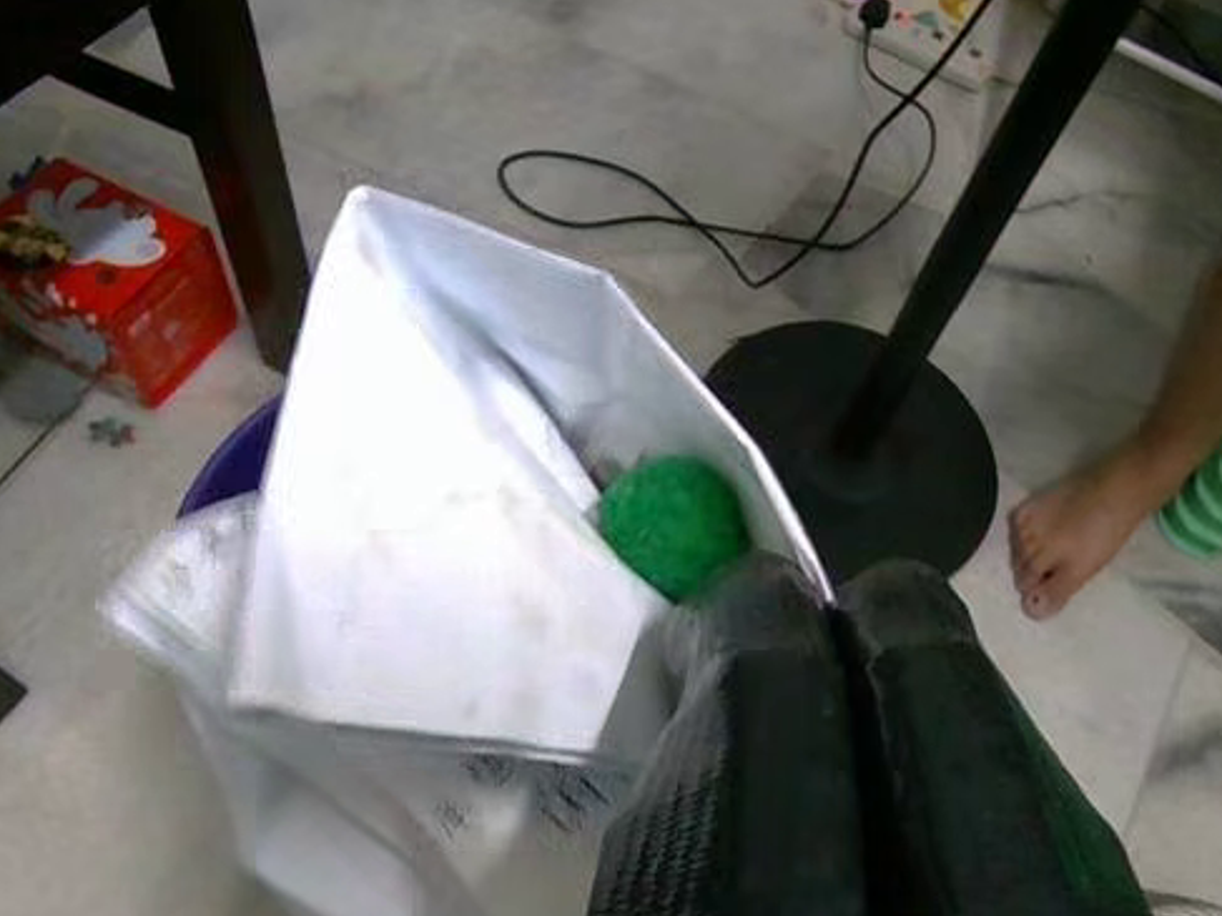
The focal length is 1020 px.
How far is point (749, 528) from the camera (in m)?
0.111
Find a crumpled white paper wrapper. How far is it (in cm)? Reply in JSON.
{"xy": [447, 558], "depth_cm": 10.4}
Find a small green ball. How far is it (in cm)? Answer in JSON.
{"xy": [668, 523], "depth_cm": 11.1}
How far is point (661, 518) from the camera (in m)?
0.112
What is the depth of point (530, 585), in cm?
10.8
